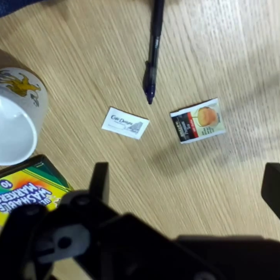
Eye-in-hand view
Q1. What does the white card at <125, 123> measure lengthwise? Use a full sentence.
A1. Measured end to end, the white card at <125, 123> is approximately 5.8 cm.

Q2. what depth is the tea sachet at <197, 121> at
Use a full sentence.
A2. Seen from the camera, the tea sachet at <197, 121> lies at a depth of 39.2 cm.

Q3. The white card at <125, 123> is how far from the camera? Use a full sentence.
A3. The distance between the lens and the white card at <125, 123> is 39.8 cm.

